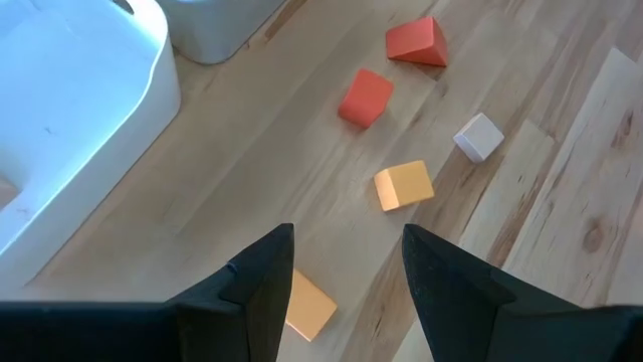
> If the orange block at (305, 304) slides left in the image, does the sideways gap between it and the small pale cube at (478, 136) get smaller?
no
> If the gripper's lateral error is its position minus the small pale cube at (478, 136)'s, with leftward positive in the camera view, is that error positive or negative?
positive
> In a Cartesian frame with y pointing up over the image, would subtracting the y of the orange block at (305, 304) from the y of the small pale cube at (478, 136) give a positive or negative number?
positive
